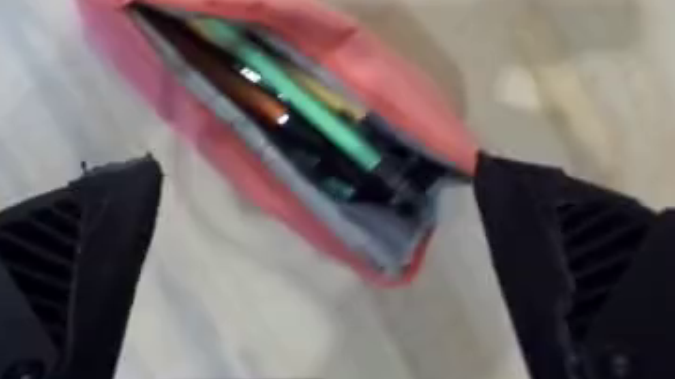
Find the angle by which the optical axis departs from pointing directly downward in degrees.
17°
